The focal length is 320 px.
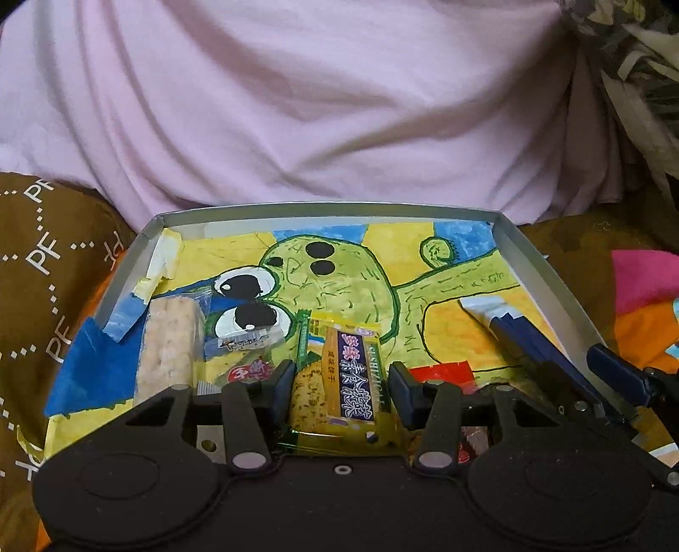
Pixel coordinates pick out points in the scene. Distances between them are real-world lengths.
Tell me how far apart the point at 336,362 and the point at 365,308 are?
9.1 centimetres

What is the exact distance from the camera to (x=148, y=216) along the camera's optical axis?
26.1cm

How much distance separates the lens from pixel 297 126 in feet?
0.841

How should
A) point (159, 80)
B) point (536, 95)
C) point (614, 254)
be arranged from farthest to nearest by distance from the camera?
1. point (536, 95)
2. point (159, 80)
3. point (614, 254)

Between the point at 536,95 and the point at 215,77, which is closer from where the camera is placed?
the point at 215,77

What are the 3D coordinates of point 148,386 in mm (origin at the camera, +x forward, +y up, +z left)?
(141, -50, 104)

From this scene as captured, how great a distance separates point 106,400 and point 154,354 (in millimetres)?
50

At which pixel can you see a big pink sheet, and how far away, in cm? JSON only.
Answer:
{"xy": [322, 106], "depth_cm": 24.8}

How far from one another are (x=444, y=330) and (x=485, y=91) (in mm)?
244

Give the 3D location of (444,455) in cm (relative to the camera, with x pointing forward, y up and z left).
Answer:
(6.0, -3.5, -2.2)

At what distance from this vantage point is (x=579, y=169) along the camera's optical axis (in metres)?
0.293

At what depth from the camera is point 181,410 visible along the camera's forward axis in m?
0.076

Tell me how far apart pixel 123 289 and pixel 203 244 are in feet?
0.302

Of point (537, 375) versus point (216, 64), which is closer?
point (537, 375)

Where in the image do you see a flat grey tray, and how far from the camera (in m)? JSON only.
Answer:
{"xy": [534, 272], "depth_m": 0.245}

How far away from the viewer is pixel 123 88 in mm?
208

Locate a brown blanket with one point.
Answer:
(46,272)

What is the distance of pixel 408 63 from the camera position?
237 mm

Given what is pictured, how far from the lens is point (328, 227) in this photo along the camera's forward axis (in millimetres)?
291

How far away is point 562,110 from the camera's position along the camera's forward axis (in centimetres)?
28.7
